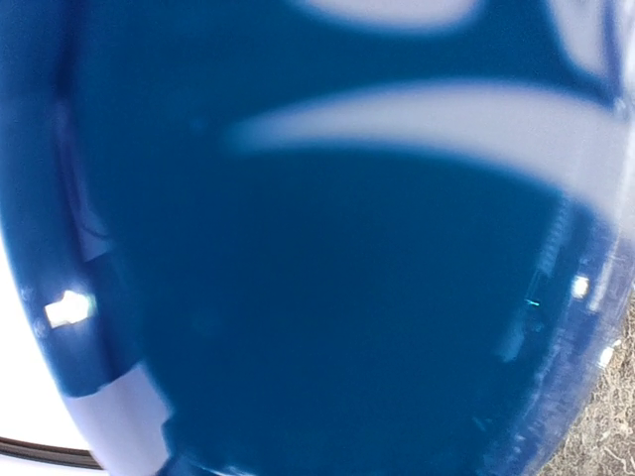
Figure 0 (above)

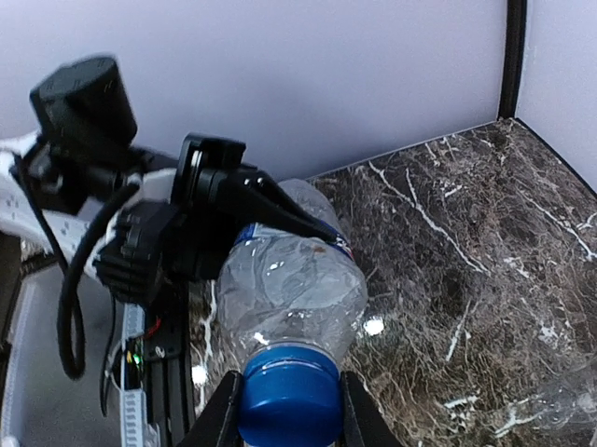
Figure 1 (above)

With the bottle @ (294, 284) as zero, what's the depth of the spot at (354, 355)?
Around 22.9 centimetres.

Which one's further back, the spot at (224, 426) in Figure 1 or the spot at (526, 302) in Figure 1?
The spot at (526, 302) in Figure 1.

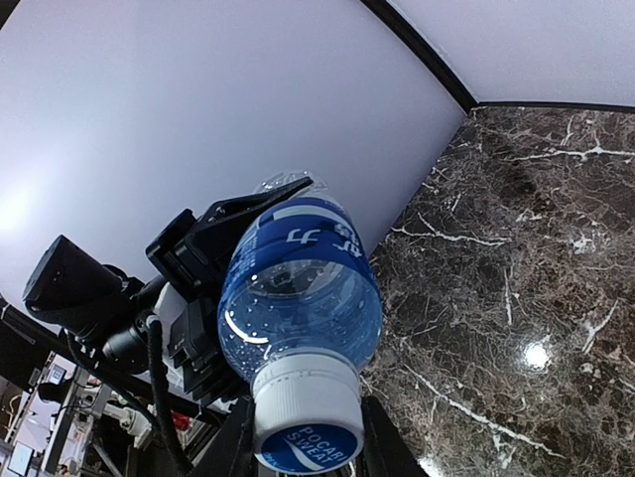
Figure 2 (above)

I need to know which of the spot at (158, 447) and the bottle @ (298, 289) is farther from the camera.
The spot at (158, 447).

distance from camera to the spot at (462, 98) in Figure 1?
Around 54.9 centimetres.

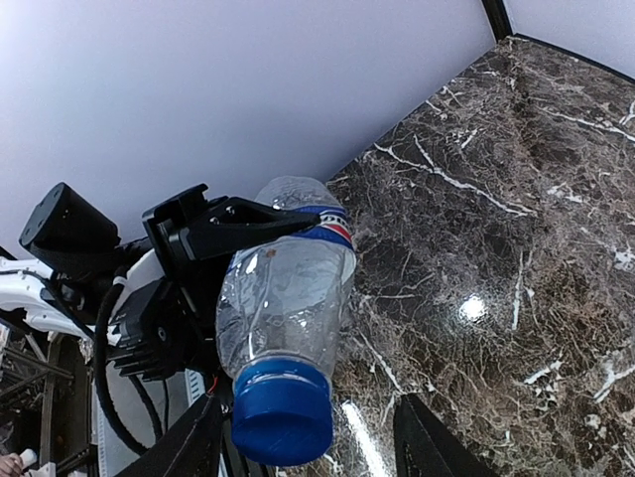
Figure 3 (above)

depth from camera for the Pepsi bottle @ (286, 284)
Around 12.8 centimetres.

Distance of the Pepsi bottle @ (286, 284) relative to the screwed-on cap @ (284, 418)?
Around 5.6 centimetres.

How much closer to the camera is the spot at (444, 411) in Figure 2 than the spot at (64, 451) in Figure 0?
9.5 centimetres.

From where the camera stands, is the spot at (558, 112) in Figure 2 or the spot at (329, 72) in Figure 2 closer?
The spot at (558, 112) in Figure 2.

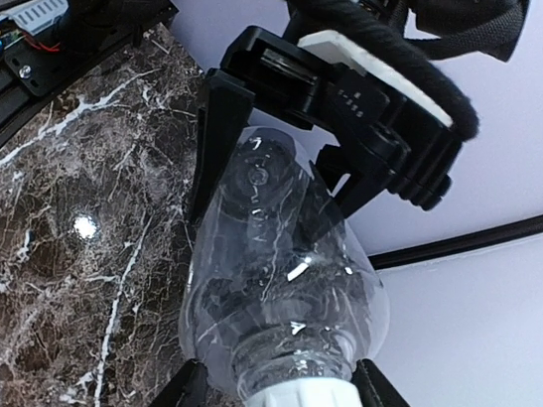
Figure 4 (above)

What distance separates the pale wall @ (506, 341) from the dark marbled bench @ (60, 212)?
Around 73.4 centimetres.

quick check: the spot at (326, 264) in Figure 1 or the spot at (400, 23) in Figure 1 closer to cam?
The spot at (326, 264) in Figure 1.

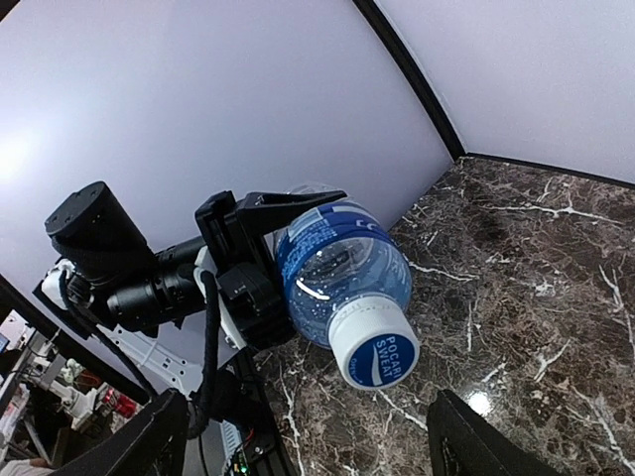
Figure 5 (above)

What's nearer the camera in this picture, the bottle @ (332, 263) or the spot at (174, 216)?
The bottle @ (332, 263).

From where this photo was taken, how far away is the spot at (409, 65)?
Around 70.0 centimetres.

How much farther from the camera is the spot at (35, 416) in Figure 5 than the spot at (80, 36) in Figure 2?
196.6 centimetres.

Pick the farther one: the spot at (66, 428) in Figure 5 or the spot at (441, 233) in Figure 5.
The spot at (66, 428) in Figure 5.

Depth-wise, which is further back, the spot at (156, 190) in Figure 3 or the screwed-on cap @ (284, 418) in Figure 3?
The spot at (156, 190) in Figure 3.

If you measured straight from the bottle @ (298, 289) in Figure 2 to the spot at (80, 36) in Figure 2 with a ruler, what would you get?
Around 68.8 centimetres.

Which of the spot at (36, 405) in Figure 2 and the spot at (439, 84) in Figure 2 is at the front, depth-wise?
The spot at (439, 84) in Figure 2.

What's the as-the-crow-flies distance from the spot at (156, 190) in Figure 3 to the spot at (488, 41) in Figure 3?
Around 67.9 centimetres.

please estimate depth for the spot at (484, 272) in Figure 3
Around 33.0 centimetres.

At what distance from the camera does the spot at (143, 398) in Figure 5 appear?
Around 71.3 centimetres.

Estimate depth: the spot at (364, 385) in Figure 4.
Around 7.8 centimetres.

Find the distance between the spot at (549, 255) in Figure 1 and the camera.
Around 34.9 centimetres.

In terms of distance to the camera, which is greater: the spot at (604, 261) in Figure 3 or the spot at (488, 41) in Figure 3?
The spot at (488, 41) in Figure 3.

